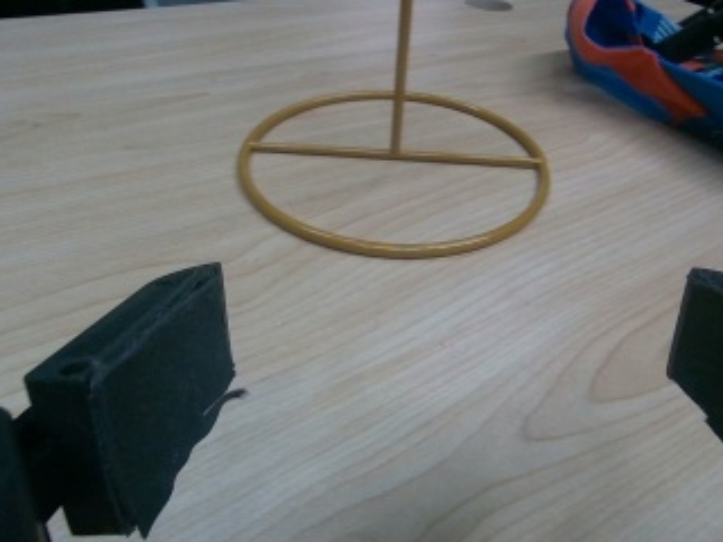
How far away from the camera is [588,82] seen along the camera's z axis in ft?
1.144

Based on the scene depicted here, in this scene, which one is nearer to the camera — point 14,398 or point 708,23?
point 14,398

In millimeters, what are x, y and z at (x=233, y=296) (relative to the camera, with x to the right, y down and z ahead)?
(-46, 10, 186)

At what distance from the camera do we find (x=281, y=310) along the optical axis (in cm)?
18.1

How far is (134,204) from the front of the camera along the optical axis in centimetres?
22.9

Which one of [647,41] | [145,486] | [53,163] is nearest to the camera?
[145,486]

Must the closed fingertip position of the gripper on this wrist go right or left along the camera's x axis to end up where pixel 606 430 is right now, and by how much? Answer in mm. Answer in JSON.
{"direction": "right", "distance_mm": 55}

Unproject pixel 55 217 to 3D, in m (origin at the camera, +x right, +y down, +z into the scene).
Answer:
(-0.130, -0.023, 0.221)

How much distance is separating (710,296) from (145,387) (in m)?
0.089

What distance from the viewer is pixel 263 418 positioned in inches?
5.83

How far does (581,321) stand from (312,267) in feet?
0.345

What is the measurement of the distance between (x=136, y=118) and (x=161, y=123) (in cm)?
1.6

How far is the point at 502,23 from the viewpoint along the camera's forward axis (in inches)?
17.67

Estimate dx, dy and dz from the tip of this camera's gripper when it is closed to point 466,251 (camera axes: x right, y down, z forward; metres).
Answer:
(0.025, -0.016, 0.092)

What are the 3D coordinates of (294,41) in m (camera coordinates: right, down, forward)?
(-0.052, -0.183, 0.395)

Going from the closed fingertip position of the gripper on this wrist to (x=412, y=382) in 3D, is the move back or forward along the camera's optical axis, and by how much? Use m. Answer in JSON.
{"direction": "forward", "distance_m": 0.045}

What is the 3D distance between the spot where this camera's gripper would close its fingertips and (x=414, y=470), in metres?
0.053

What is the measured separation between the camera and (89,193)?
0.772 feet

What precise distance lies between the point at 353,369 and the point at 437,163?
5.44 inches

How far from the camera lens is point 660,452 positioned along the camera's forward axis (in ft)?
0.449

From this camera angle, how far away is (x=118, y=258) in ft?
0.660

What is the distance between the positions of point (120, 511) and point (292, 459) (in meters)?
0.077

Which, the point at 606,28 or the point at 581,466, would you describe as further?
the point at 606,28

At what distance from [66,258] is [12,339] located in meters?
0.041

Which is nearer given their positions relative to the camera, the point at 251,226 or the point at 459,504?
the point at 459,504

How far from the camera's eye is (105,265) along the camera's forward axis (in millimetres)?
198

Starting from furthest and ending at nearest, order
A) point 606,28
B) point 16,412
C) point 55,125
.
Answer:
point 606,28
point 55,125
point 16,412
